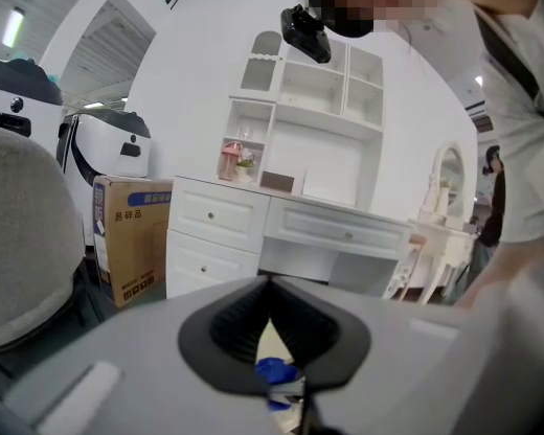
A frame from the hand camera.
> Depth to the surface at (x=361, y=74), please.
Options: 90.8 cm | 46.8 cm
90.8 cm
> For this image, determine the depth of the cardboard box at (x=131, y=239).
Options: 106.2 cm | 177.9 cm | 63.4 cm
63.4 cm
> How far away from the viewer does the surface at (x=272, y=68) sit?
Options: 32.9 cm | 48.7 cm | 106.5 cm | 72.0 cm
72.0 cm
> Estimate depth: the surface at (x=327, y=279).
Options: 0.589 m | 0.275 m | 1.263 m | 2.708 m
1.263 m
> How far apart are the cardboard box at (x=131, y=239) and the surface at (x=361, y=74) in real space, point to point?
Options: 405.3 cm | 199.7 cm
199.7 cm
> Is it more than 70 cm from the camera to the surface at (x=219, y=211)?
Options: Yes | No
No
